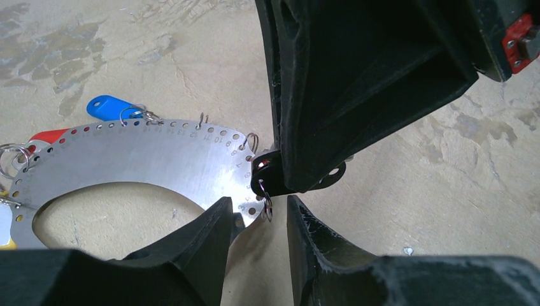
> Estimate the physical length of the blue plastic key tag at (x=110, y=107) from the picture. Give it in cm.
3.5cm
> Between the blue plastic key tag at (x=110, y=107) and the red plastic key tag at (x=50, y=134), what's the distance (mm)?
45mm
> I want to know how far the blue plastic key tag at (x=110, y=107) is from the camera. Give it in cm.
21.1cm
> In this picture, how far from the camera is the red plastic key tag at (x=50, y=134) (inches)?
7.9in
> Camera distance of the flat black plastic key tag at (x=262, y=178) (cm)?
12.1cm
